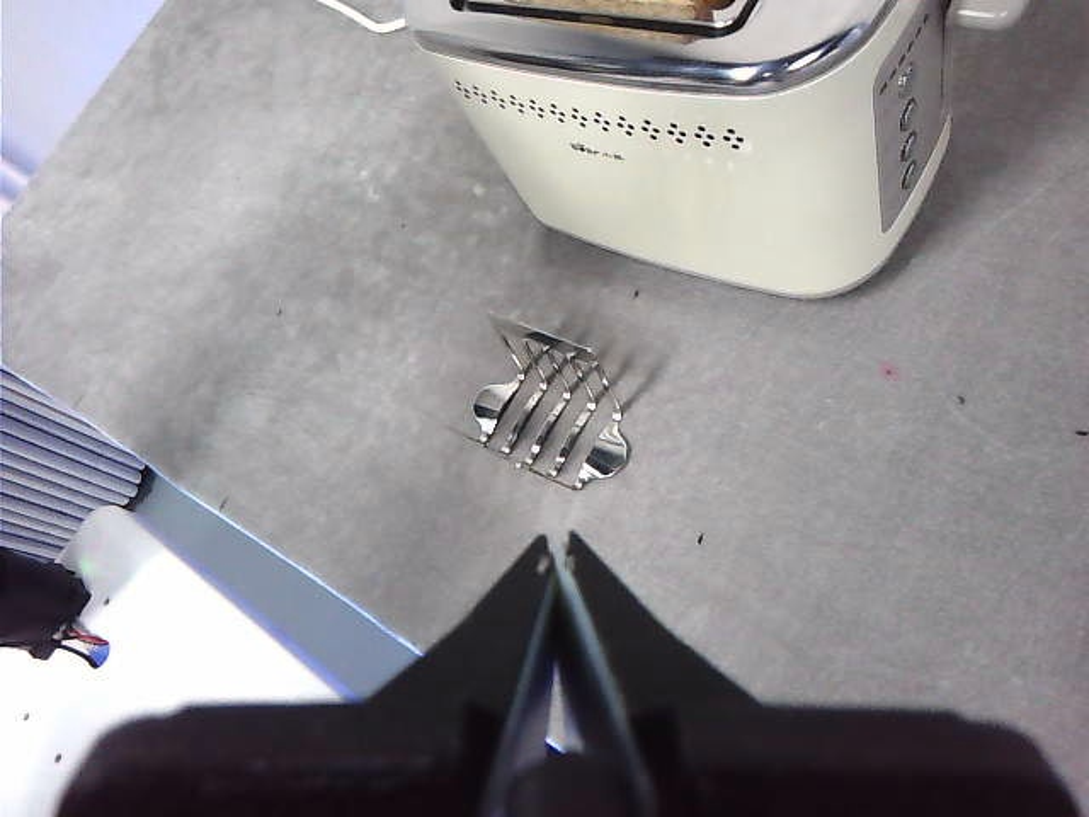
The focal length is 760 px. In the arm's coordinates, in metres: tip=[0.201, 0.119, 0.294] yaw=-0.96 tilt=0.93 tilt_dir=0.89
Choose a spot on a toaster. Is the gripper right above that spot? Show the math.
Toaster: pixel (746, 143)
Going straight down, the gripper lands at: (762, 754)
Gap right in the picture ≈ 0.037 m (measured in the arm's xy plane; from this camera angle, the point appears left of the landing spot)
Gap up in the picture ≈ 0.220 m
Picture right, in the arm's axes = (cos(yaw), sin(yaw)) = (cos(-0.96), sin(-0.96)) = (0.574, -0.819)
Picture up, in the arm's axes = (-sin(yaw), cos(yaw)) = (0.819, 0.574)
Move = gap right * picture right + gap up * picture up = 0.037 * (0.574, -0.819) + 0.220 * (0.819, 0.574) = (0.201, 0.096) m
New position = tip + move = (0.201, 0.119) + (0.201, 0.096) = (0.402, 0.215) m
Length of the move = sqrt(0.201^2 + 0.096^2) = 0.223 m
Lined up (within 0.02 m)? 0.223 >= 0.02, so no
